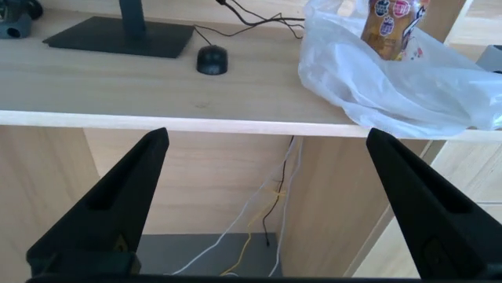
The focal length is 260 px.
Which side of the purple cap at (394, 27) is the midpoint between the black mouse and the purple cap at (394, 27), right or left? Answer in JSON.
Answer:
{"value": "left"}
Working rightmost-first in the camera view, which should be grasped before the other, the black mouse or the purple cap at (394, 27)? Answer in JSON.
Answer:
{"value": "the purple cap"}
